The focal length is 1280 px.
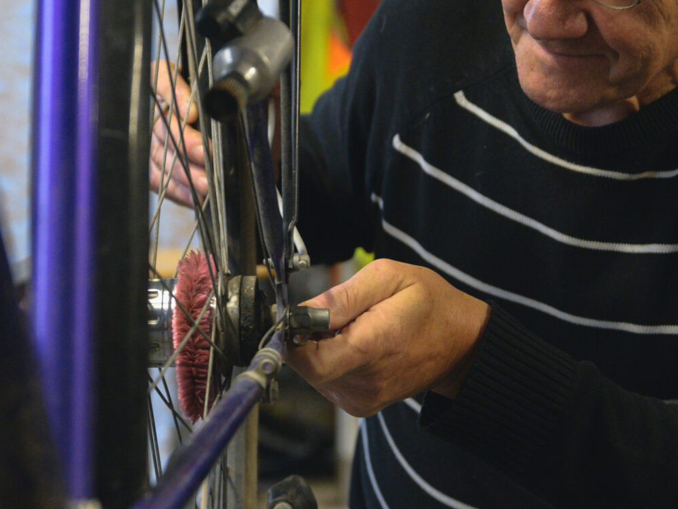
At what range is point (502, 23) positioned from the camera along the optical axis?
100 centimetres

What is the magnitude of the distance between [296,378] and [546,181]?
1.30 metres

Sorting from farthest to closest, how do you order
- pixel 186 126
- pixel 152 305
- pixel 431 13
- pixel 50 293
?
pixel 431 13, pixel 186 126, pixel 152 305, pixel 50 293

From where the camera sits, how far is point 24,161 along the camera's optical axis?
2.16m

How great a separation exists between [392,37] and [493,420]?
0.43m

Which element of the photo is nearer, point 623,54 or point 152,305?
point 152,305

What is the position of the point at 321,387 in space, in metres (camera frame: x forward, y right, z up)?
(0.70, -0.01, -0.07)

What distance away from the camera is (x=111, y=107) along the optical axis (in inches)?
18.7

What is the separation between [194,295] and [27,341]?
1.06 ft

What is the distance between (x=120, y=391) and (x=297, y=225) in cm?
56

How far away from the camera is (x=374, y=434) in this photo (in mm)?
1069

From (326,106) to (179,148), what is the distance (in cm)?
36

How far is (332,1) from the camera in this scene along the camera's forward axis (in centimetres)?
204

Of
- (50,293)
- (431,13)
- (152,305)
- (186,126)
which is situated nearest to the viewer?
(50,293)

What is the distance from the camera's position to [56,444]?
0.43 m

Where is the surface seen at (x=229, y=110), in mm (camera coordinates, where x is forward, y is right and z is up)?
(567, -49, 64)

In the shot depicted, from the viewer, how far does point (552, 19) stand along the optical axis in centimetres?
84

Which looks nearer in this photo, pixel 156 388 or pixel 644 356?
pixel 156 388

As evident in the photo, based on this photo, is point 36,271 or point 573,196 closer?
point 36,271

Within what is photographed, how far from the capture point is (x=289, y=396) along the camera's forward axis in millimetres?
2223

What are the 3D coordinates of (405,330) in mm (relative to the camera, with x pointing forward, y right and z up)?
(682, 36, -40)

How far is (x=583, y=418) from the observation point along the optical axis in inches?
28.0

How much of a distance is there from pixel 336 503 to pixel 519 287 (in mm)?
1343
